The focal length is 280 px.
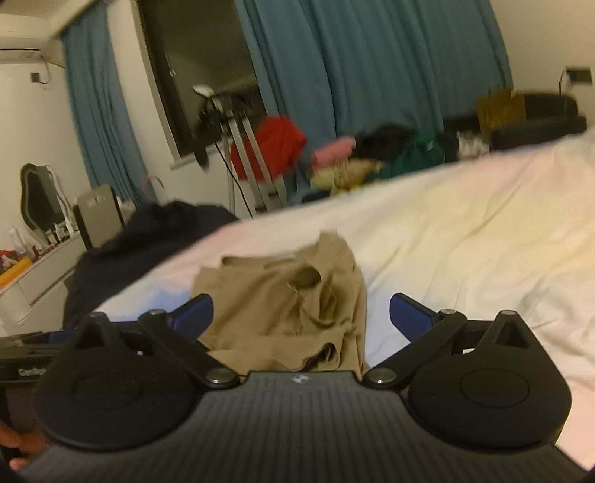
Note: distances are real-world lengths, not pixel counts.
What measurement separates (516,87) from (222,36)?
6.521ft

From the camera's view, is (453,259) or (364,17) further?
(364,17)

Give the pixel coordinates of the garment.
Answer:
[282,301]

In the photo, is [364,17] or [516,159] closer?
[516,159]

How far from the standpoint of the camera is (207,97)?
3.104ft

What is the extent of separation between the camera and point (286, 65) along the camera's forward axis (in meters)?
1.298

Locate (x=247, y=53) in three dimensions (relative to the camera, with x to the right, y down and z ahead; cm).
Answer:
(-35.6, -114.5, 149.1)

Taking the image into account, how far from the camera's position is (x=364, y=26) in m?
1.209

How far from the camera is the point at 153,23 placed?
1356 mm

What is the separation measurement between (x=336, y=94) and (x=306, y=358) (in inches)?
56.56

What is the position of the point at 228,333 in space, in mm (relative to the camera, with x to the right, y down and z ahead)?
(-83, 116, 289)

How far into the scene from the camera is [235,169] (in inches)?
47.95

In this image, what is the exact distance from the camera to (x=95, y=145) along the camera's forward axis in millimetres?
1471

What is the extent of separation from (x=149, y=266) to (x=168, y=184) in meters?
1.355

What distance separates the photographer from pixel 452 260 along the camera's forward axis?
0.324m

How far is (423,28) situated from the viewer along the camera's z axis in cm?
118.3

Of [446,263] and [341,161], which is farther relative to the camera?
[341,161]

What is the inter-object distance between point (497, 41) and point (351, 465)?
2097 millimetres
